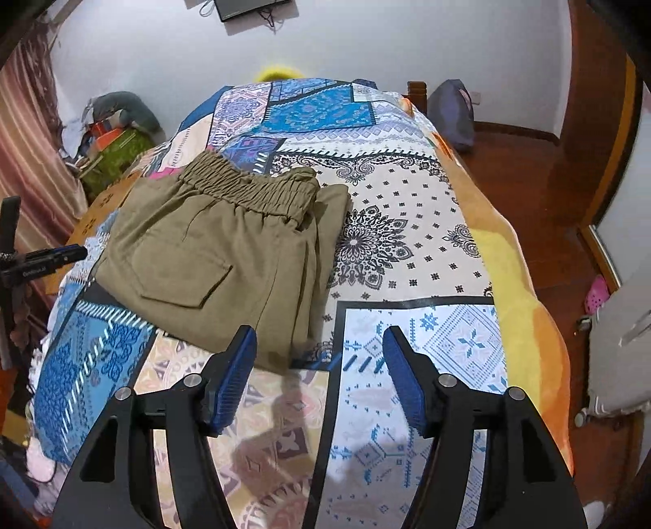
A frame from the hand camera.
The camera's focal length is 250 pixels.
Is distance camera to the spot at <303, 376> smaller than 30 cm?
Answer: Yes
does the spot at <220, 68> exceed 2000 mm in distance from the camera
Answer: No
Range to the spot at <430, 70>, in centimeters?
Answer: 103.8 cm
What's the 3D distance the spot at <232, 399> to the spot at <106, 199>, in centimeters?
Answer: 105.3 cm
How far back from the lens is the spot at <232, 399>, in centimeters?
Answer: 7.5 cm
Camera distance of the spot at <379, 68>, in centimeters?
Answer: 108.2 cm
